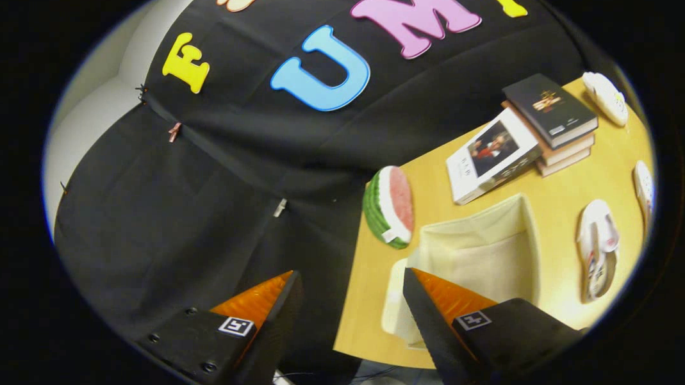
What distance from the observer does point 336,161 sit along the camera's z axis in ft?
3.006

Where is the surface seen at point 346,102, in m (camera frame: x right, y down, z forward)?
(0.013, -0.374, 0.696)

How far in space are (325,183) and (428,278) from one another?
0.920 m

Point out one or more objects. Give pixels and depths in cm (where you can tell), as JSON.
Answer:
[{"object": "desk", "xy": [577, 186]}, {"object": "box", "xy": [487, 250], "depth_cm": 37.2}]

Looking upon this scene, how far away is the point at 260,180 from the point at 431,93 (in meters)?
0.878

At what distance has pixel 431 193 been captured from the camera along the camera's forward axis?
634 mm

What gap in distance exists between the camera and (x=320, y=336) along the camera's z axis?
780 millimetres

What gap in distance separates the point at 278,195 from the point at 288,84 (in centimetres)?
62.6

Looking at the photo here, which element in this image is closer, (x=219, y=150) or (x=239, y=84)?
(x=239, y=84)

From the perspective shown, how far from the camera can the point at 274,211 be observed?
100.8 centimetres

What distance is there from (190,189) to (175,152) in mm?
240

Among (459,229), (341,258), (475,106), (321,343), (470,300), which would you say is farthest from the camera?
(341,258)

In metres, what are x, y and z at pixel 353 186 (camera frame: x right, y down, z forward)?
(0.053, -0.036, 1.029)

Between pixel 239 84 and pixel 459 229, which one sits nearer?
pixel 459 229

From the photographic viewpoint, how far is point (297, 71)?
0.607 meters

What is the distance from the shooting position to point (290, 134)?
32.68 inches

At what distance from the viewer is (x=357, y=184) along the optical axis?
102.0 centimetres

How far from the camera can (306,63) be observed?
58.1 cm
